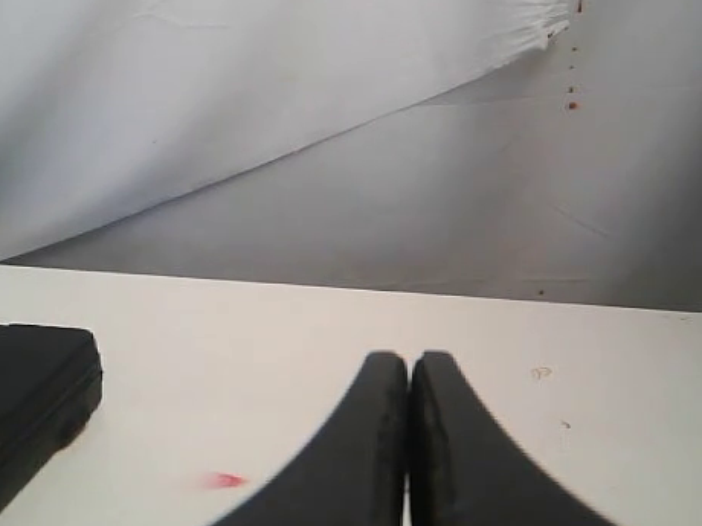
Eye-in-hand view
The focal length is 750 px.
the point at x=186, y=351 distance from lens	608 millimeters
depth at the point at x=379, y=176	916 millimeters
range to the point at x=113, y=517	444 millimeters
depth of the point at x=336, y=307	674 millimeters
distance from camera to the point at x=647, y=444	498 millimeters
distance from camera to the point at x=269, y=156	920 millimeters
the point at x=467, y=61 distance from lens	842 millimeters
